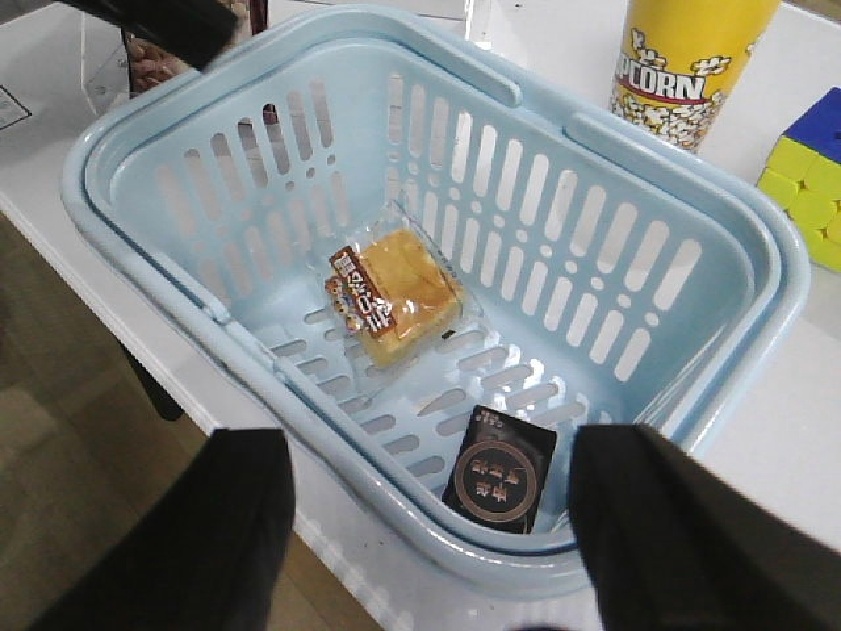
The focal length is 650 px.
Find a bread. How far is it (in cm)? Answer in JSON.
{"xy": [396, 296], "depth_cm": 42.5}
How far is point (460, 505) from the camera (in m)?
0.368
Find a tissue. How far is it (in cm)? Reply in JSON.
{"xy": [500, 468], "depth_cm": 38.1}
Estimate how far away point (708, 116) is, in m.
0.547
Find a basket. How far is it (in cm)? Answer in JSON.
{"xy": [133, 251], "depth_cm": 28.3}
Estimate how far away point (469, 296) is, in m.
0.485
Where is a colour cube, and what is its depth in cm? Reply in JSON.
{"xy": [804, 172], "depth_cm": 47.9}
